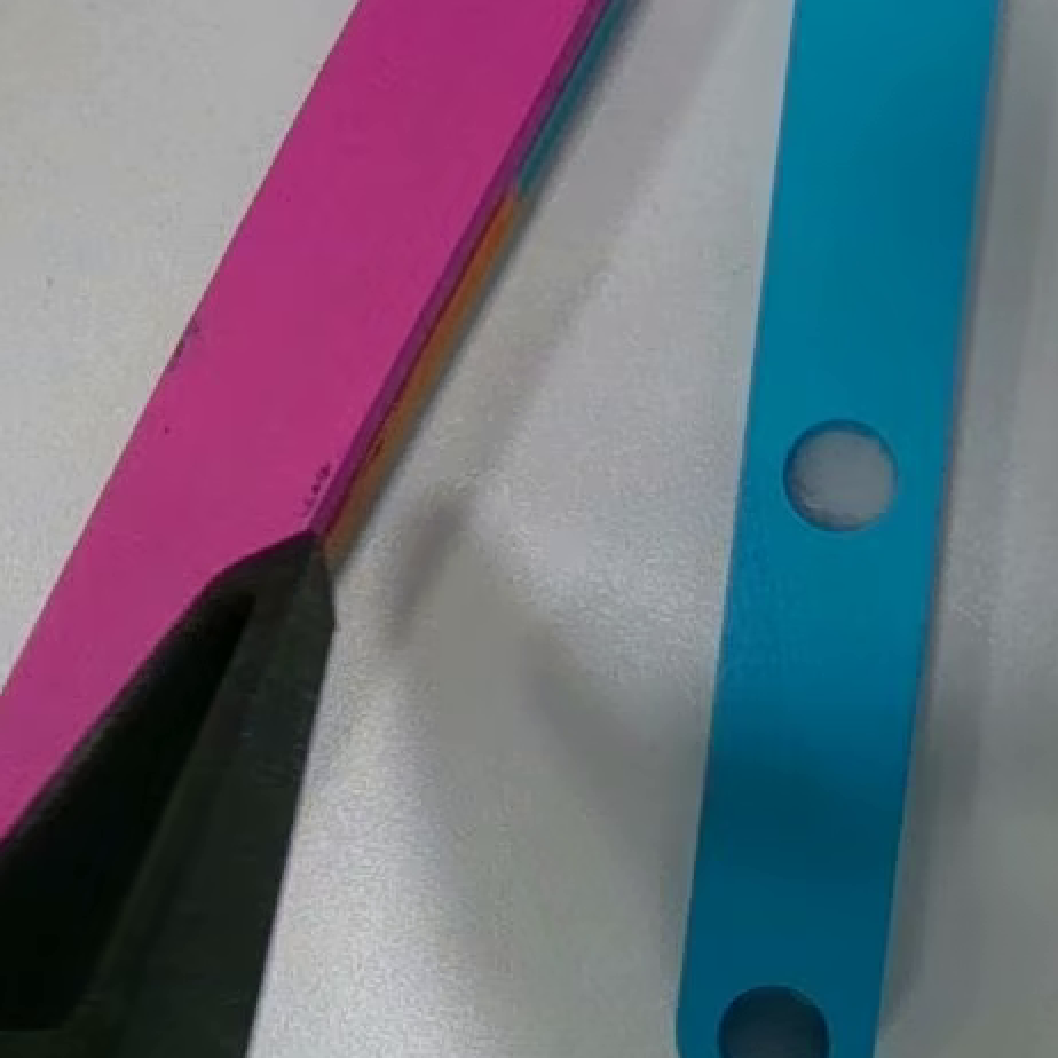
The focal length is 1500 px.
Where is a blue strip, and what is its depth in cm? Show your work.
Pixel: (827, 608)
Edges: (743, 464), (943, 487)
Apparent size = sqrt((943 - 743)^2 + (487 - 464)^2) = 201 px
True size: about 1.8 cm
Distance from the camera = focal length * true size / apparent size = 1500 * 1.8 / 201 = 13.4 cm
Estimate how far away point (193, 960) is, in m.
0.090
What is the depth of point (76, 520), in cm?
14.9
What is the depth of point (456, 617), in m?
0.143
